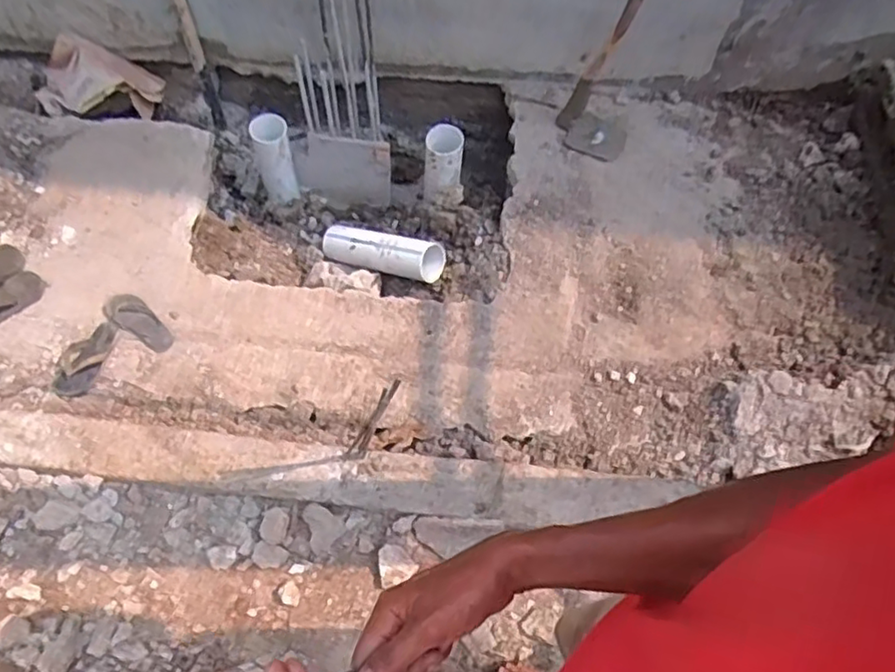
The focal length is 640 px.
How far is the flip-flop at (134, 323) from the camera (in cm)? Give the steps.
Opposite edges: (106, 300), (173, 341)
Real size ≈ 20.8 cm
Size in the image = √((173 - 106)² + (341 - 300)²) = 79 px
Depth = focal length × real size / size in the image = 640 × 20.8 / 79 = 168.5 cm
